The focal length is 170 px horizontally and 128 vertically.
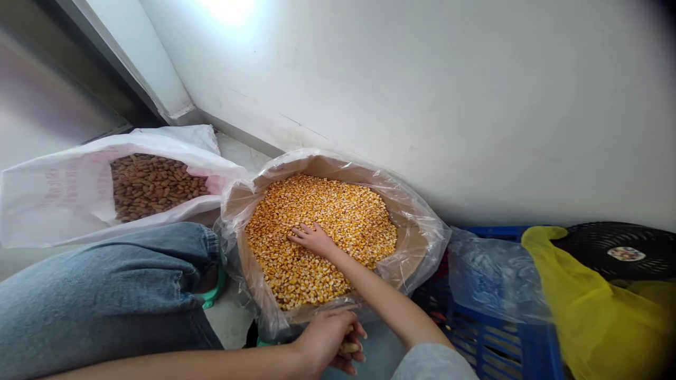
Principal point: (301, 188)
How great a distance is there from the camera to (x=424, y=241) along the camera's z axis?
0.405m

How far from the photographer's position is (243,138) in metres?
0.698

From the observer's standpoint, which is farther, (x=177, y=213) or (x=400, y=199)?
(x=400, y=199)

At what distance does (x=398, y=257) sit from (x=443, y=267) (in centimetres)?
19.7

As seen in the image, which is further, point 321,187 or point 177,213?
point 321,187

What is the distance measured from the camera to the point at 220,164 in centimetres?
41.4

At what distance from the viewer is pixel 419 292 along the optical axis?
49.0cm

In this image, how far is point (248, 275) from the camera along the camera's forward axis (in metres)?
0.302

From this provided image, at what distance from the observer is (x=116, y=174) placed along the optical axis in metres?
0.486

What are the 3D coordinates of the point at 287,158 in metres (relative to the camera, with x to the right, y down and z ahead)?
(-0.036, -0.100, 0.420)

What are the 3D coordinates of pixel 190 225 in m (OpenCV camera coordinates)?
(-0.246, 0.111, 0.370)

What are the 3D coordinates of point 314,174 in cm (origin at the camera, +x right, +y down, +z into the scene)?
(4.1, -6.2, 55.0)

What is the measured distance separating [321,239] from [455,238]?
1.137ft

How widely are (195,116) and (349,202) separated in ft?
2.367

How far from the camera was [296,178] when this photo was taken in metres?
0.537

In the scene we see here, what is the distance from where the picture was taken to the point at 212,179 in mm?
512

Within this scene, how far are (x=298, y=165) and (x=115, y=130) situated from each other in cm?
69.8

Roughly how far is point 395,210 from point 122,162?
33.73 inches

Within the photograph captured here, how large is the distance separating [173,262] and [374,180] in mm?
490

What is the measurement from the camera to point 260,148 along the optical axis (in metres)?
0.716
